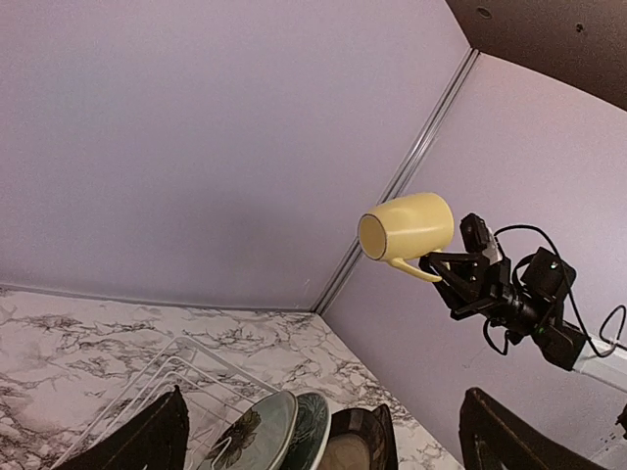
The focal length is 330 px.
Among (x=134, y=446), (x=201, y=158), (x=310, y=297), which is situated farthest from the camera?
(x=310, y=297)

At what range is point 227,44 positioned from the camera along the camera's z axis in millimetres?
461

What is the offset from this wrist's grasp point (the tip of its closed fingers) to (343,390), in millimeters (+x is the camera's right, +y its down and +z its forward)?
(53, 285, 608)

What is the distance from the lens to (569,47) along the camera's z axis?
4.739ft

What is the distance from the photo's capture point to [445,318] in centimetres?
77.7

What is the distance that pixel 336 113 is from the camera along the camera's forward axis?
67.5cm

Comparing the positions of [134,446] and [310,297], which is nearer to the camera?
[134,446]

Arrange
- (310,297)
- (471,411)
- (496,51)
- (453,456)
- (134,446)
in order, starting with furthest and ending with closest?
(496,51) → (310,297) → (453,456) → (471,411) → (134,446)

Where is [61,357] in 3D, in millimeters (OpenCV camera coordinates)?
(-386, 174, 369)

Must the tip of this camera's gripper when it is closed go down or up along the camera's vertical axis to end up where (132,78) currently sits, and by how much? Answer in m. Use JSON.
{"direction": "up", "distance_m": 0.298}

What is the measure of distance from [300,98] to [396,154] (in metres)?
0.365

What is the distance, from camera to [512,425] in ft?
0.214

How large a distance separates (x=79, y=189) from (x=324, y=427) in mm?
496

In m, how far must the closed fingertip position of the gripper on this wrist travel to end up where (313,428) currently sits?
0.224

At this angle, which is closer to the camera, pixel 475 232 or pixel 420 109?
pixel 475 232

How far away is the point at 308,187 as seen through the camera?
29.25 inches

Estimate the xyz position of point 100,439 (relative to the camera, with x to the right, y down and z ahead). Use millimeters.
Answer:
(-282, 253, 308)

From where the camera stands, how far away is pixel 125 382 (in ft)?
1.359

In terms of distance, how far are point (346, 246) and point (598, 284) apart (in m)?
0.676

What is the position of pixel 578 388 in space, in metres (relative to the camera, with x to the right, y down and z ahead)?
(0.570, 0.323, 0.525)

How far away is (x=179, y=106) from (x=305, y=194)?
354mm

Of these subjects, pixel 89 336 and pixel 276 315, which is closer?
pixel 89 336

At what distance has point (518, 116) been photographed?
2.352ft

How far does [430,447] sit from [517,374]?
0.264m

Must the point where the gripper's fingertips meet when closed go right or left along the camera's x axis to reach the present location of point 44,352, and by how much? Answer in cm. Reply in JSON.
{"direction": "left", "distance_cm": 40.9}

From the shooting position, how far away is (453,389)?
723mm

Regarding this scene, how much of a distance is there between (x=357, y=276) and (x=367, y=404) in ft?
1.292
